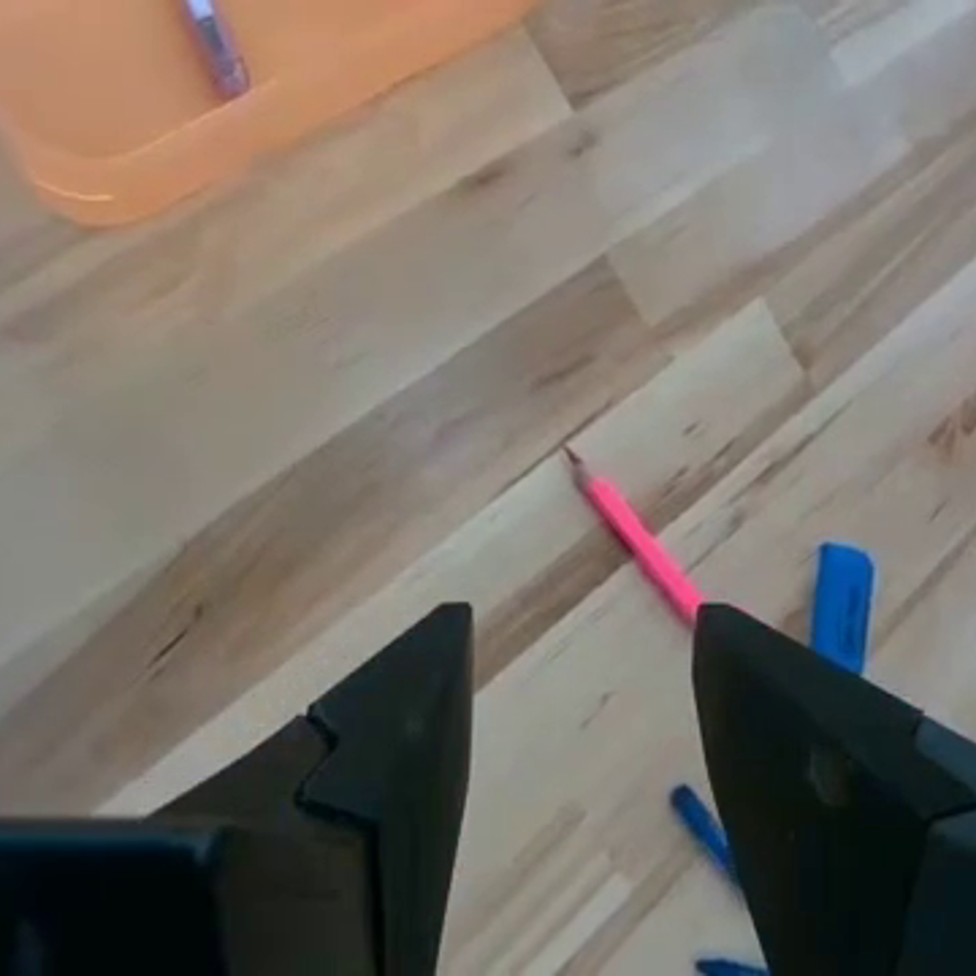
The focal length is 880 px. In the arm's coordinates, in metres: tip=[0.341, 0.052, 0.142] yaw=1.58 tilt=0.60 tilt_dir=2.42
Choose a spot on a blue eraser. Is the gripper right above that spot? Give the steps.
Blue eraser: at (847, 565)
Where the gripper would land: (326, 606)
Gap right in the image ≈ 0.195 m
Gap up in the image ≈ 0.012 m
Image right, in the arm's axes = (cos(yaw), sin(yaw)) = (cos(1.58), sin(1.58)) = (-0.009, 1.000)
Image up, in the arm's axes = (-sin(yaw), cos(yaw)) = (-1.000, -0.009)
Move = gap right × image right + gap up × image up = 0.195 × (-0.009, 1.000) + 0.012 × (-1.000, -0.009) = (-0.014, 0.195) m
New position = tip + move = (0.341, 0.052) + (-0.014, 0.195) = (0.327, 0.247) m
Distance to move = √((-0.014)² + 0.195²) = 0.196 m
Lined up (within 0.02 m)? 0.196 ≥ 0.02, so no
